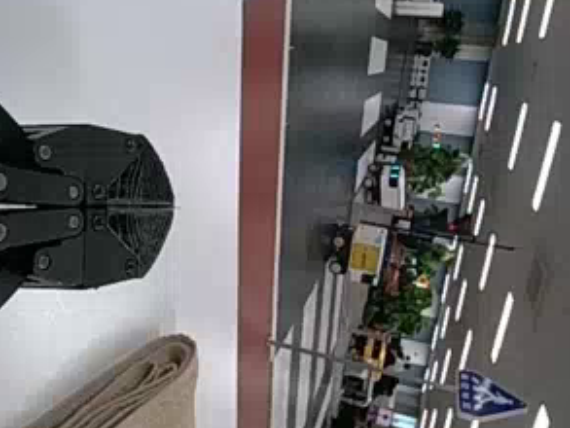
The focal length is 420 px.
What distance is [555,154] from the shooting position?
5333 millimetres

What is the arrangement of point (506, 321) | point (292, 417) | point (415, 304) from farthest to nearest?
point (415, 304), point (506, 321), point (292, 417)

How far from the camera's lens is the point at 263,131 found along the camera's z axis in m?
2.907

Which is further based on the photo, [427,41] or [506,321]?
[427,41]

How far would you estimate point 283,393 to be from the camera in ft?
14.421

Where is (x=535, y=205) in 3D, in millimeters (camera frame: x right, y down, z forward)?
(3601, -124, 5780)

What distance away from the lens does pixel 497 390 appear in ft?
10.115

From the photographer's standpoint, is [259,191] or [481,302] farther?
[481,302]

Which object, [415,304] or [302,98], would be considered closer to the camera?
[302,98]

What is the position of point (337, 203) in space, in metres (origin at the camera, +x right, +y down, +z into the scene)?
(0.723, -0.147, 5.708)

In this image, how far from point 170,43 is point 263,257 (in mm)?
3049

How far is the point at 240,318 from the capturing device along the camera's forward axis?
3124 millimetres

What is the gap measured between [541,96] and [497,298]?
3.514 metres

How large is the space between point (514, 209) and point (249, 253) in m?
5.791

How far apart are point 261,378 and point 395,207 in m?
4.044

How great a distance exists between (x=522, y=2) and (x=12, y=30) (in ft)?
38.477

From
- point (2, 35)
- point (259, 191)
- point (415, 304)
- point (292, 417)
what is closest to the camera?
point (2, 35)

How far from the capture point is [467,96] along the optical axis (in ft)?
43.373

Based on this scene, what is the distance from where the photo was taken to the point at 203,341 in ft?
1.637

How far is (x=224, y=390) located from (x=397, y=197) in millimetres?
6834

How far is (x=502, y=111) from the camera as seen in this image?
31.120 feet

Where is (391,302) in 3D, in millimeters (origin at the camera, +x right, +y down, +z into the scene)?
(2721, 2241, 10543)

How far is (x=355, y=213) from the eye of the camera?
22.667ft
